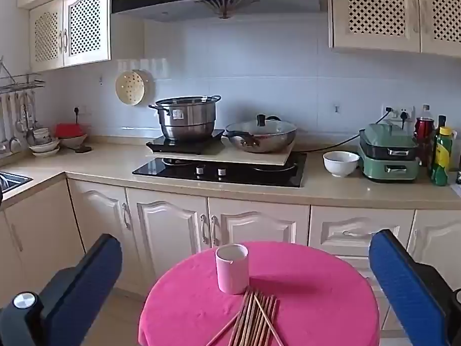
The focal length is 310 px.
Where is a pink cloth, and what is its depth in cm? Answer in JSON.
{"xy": [319, 330], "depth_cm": 58.6}
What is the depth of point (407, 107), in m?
1.461
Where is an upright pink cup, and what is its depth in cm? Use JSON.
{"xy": [231, 267], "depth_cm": 70.2}
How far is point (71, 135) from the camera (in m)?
1.823
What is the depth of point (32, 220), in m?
1.170
